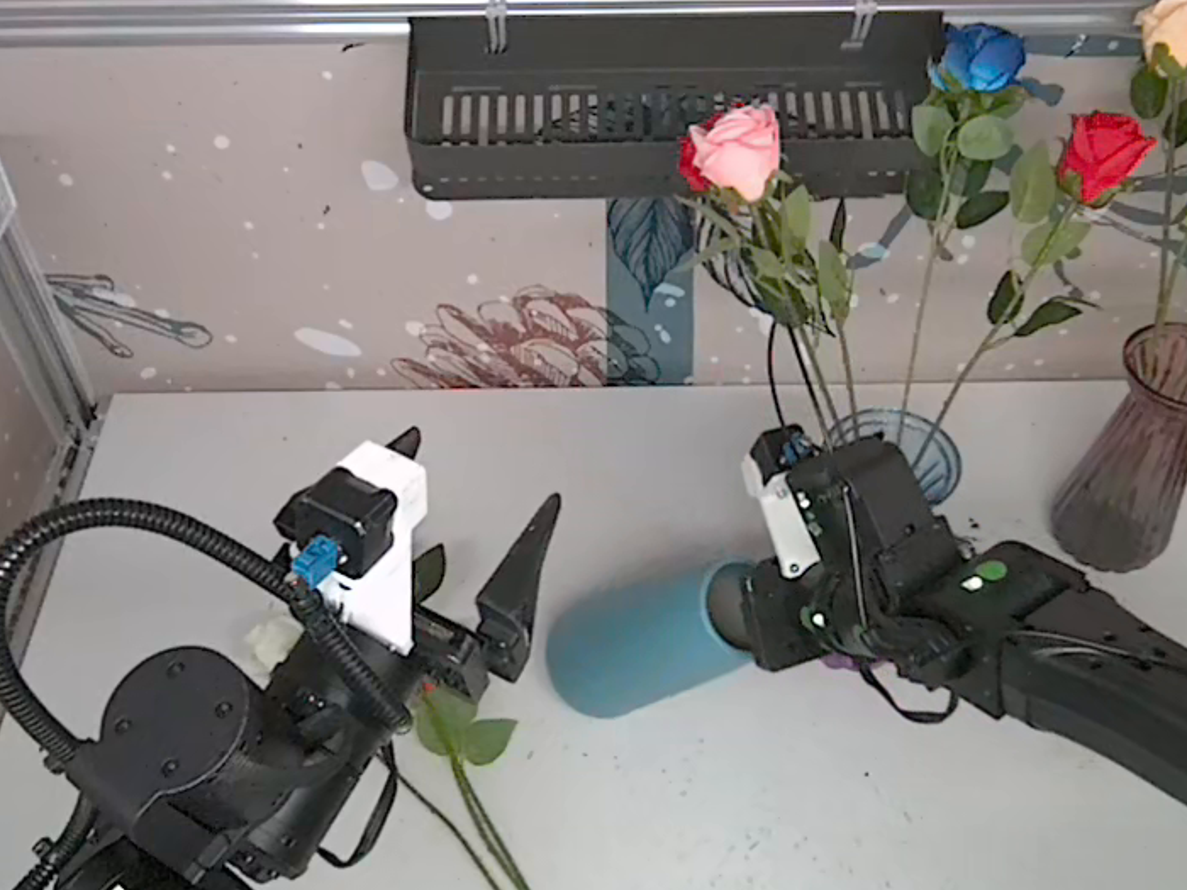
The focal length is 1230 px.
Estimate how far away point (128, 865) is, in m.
0.506
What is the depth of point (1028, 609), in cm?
60.4
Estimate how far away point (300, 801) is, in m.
0.515
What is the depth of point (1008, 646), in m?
0.594
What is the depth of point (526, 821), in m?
0.951
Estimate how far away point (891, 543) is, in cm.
66.4
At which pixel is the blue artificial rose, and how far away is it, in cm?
(958, 185), 87.1 cm
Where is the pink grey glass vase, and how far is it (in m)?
(1120, 502), 1.071 m
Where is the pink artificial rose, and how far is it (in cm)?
(765, 244), 84.5 cm
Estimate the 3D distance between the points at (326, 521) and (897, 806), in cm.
62.9
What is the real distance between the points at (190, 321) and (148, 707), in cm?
84.9
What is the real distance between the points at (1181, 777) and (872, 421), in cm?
36.7
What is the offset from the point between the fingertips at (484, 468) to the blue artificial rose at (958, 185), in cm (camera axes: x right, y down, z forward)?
31.0, -20.8, 26.9
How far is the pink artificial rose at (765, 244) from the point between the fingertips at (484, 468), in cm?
33.7
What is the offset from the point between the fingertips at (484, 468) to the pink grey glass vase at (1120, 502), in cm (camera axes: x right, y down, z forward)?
50.8, 1.6, 46.9
